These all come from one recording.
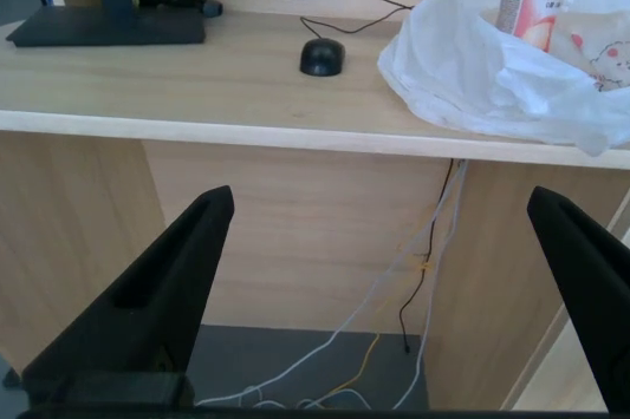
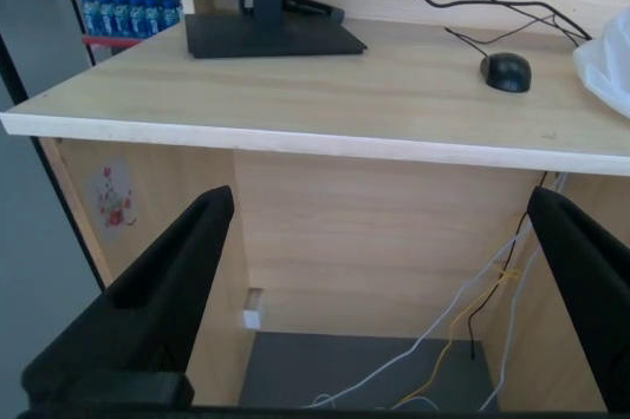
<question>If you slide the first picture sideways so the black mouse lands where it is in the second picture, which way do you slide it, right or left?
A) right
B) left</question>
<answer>A</answer>
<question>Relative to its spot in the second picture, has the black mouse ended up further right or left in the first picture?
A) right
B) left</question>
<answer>B</answer>
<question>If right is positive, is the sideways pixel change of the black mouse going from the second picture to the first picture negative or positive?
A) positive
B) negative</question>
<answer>B</answer>
